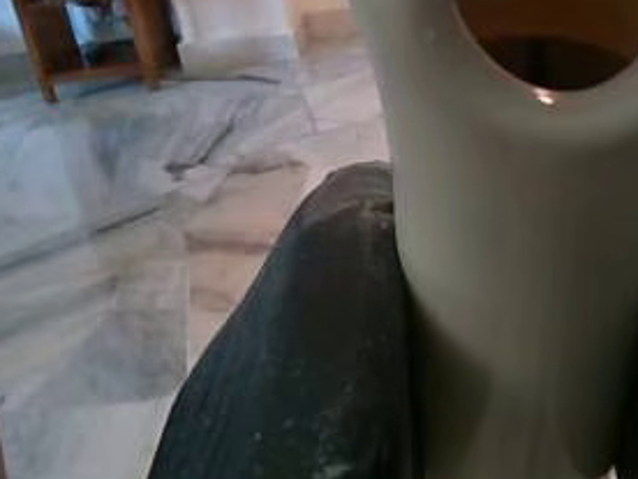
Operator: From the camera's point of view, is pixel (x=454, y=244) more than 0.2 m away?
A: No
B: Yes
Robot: A: No
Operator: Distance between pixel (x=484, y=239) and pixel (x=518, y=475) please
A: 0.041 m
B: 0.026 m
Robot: B: 0.026 m
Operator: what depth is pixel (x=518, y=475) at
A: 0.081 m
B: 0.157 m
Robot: A: 0.081 m
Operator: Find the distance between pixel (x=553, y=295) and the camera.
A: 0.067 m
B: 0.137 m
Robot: A: 0.067 m
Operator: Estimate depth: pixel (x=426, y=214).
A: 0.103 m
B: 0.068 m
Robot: B: 0.068 m
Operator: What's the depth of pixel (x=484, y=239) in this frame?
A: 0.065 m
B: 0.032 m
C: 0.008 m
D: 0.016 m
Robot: A: 0.065 m
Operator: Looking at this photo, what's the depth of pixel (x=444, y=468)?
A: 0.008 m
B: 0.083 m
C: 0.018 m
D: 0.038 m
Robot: B: 0.083 m
